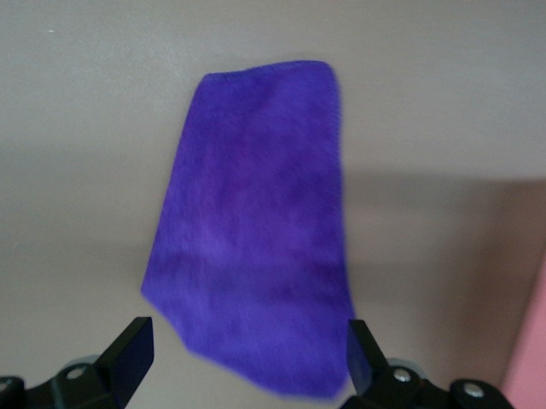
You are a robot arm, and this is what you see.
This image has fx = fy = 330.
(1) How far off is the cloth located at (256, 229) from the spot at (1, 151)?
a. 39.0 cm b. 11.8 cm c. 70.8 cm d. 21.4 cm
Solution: d.
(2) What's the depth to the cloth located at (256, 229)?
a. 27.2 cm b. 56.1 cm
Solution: a.
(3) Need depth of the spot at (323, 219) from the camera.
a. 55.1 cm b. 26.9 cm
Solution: b.
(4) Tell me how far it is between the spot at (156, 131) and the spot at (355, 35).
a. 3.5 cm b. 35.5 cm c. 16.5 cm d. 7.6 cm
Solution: c.
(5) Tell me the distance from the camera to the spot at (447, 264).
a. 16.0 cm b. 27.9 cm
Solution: b.
